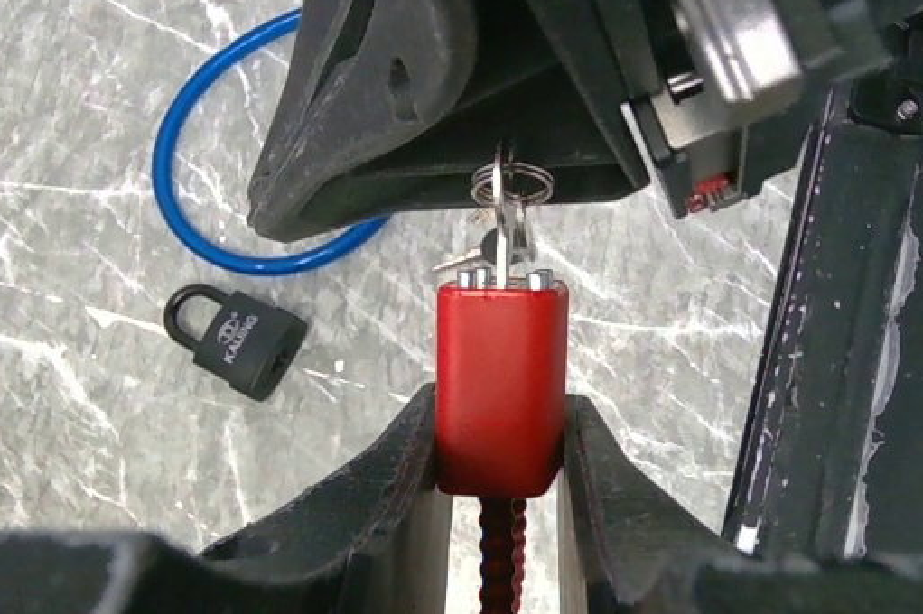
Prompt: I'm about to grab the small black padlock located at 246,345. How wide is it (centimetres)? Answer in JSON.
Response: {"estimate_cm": 5}

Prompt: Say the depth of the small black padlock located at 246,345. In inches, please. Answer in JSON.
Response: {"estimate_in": 19}

